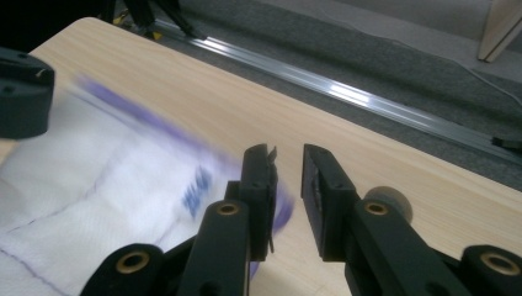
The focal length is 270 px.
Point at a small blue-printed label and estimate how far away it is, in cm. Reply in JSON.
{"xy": [200, 186], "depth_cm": 29.3}
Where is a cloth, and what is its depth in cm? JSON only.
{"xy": [111, 183], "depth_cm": 30.0}
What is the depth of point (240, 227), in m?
0.06
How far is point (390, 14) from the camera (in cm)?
136.3
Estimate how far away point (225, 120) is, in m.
0.34
